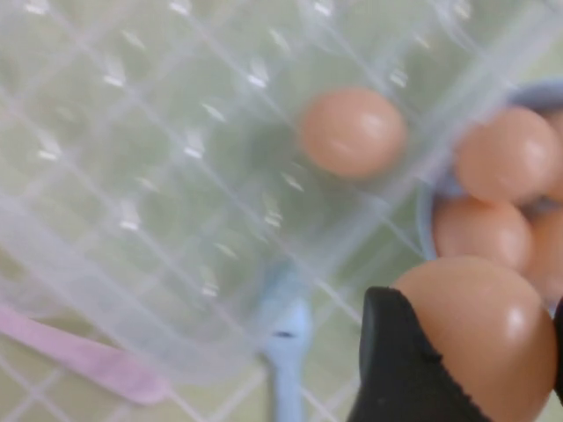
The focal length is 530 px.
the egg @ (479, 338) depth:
0.106 m.
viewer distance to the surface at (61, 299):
0.289 m.
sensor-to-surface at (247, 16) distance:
0.288 m.
